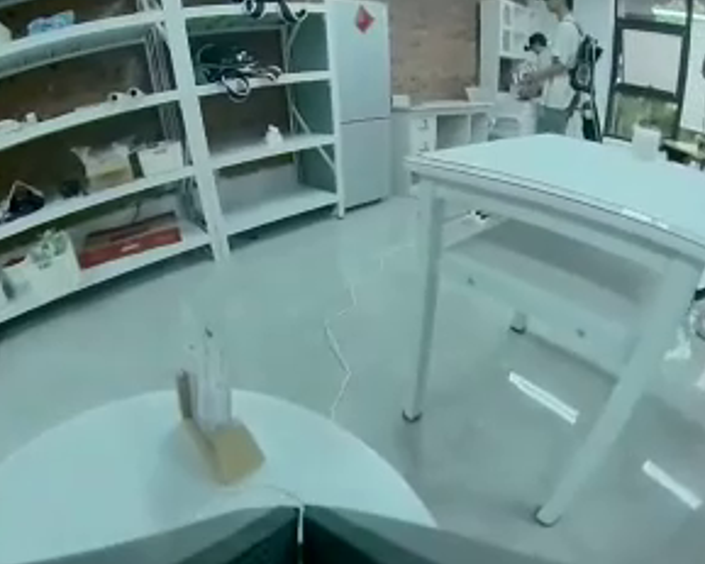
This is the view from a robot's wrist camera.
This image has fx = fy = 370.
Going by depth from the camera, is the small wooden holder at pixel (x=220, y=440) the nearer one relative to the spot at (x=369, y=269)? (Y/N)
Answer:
Y.
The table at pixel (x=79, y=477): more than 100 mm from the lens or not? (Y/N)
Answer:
Y.
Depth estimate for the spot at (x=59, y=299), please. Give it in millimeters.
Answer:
1839 mm.
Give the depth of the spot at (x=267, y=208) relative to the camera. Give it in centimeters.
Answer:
248.8 cm.
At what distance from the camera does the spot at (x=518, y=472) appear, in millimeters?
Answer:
924 mm.
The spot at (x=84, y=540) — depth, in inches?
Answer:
8.6 in.
